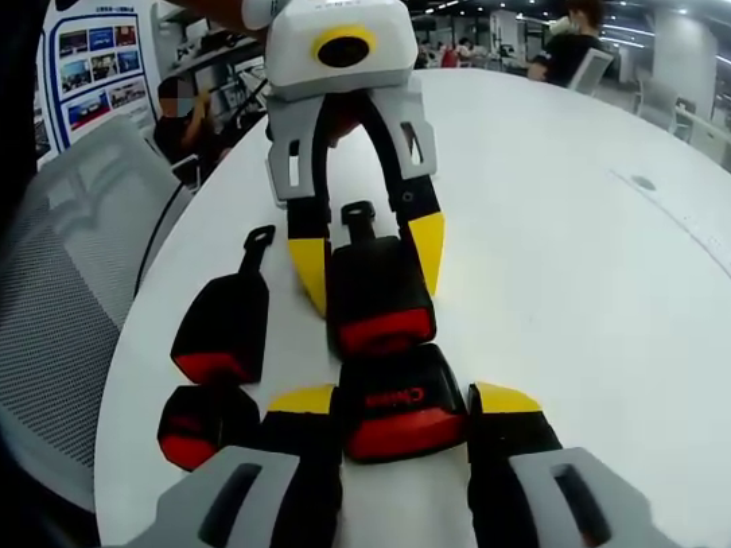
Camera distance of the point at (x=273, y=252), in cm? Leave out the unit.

23.1

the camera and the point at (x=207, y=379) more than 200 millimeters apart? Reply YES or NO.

NO.

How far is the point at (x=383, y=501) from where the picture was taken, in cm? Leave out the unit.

9.2

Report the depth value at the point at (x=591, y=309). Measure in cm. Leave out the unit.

13.4

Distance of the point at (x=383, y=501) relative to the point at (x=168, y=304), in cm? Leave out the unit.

22.5

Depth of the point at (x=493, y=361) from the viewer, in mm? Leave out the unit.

130

